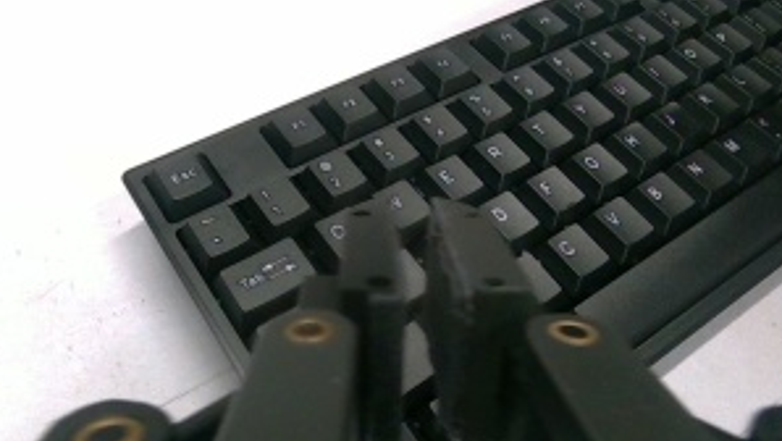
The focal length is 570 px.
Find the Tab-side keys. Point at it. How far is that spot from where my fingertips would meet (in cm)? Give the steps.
Where the fingertips would meet: at (395, 277), depth: about 10.8 cm
Tab-side keys: at (266, 274), depth: about 14.6 cm
Forward = object depth - fingertip depth = 14.6 - 10.8 = 3.8 cm
Right of the fingertips: about -3.1 cm
Down from the fingertips: about -0.3 cm
Straight-line distance = sqrt(forward^2 + right^2 + down^2) = sqrt(3.8^2 + (-3.1)^2 + (-0.3)^2) = 4.9 cm
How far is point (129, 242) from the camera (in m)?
0.17
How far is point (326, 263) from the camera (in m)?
0.15
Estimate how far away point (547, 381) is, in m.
0.06
